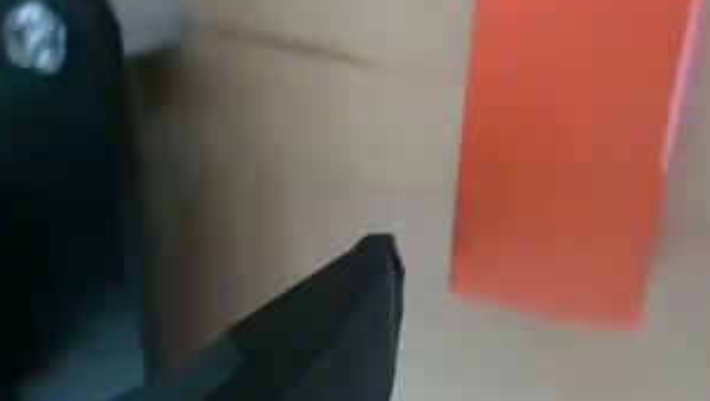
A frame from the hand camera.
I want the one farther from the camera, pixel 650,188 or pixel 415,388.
pixel 415,388

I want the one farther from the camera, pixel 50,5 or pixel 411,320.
pixel 411,320

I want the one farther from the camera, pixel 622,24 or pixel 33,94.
pixel 33,94

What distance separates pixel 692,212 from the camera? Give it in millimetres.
112

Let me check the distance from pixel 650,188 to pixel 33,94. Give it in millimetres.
93

